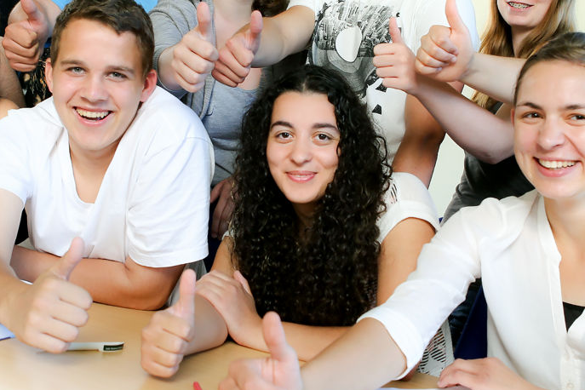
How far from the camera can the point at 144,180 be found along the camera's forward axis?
1729mm

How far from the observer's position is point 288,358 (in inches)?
41.6

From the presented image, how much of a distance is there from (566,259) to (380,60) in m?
0.57

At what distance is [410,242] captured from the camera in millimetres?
1696

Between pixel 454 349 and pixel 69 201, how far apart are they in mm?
1046

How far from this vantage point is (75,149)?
181 centimetres

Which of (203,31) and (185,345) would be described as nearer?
(185,345)

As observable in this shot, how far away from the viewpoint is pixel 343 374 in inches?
46.6

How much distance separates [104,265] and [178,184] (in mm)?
251

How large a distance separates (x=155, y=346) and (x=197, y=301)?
0.95 feet

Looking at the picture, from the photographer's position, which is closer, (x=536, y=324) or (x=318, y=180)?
(x=536, y=324)

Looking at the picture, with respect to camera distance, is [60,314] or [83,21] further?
[83,21]

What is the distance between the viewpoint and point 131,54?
1760mm

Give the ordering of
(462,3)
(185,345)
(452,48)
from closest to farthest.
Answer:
1. (185,345)
2. (452,48)
3. (462,3)

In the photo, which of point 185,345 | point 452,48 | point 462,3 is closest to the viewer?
point 185,345

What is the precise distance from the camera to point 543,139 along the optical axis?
1.35 m

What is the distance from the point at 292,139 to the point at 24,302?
29.3 inches

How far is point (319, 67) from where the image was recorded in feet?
6.02

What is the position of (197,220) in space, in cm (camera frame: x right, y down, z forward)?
(-22, 6, 177)

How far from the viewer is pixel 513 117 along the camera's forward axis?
4.79 feet

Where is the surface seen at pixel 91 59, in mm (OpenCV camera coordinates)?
(-470, -318, 1731)

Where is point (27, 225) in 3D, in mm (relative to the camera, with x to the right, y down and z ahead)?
(-711, 80, 2021)

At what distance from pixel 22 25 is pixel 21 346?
3.65ft
